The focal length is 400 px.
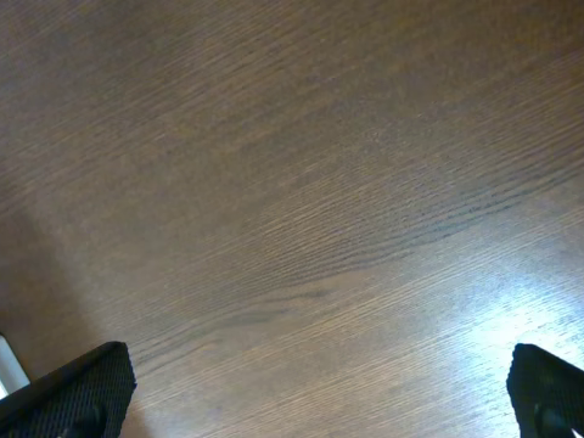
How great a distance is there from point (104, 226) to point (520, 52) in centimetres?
34.6

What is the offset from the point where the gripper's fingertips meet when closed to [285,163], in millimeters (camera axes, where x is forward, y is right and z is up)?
(210, -10, 77)

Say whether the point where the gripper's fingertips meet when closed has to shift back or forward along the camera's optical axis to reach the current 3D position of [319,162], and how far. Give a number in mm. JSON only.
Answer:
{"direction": "forward", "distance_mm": 207}

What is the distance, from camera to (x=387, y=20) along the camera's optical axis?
0.924 feet

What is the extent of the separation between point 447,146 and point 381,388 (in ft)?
0.667

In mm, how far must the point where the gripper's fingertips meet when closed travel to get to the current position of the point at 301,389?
261

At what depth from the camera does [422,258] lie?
305 millimetres

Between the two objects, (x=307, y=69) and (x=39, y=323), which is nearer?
(x=307, y=69)

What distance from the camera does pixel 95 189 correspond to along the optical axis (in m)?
0.324

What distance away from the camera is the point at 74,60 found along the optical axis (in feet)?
1.016

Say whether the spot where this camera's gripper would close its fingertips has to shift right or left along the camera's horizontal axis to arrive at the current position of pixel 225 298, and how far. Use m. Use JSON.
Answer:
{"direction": "left", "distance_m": 0.059}

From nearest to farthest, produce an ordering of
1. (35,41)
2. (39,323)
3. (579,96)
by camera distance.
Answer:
(579,96)
(35,41)
(39,323)

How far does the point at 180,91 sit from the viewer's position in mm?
305

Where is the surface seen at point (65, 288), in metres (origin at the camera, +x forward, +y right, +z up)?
(0.340, -0.189, -0.058)

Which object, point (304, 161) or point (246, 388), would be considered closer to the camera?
point (304, 161)

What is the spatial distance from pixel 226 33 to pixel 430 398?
33.2 cm

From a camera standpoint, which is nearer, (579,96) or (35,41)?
(579,96)

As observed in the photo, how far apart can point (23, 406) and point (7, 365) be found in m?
0.347

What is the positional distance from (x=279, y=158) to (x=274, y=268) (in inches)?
3.42

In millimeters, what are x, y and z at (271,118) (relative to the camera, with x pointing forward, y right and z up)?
(301, -15, 76)

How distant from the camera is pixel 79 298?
33.9 cm

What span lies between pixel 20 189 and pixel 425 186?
32.3 centimetres

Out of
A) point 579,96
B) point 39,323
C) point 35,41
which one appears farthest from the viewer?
point 39,323

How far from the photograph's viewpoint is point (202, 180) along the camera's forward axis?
314 mm

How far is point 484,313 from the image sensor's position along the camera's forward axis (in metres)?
0.306

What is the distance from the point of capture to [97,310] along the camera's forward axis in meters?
0.340

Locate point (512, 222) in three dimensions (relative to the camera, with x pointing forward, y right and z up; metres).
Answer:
(0.293, 0.170, -0.002)
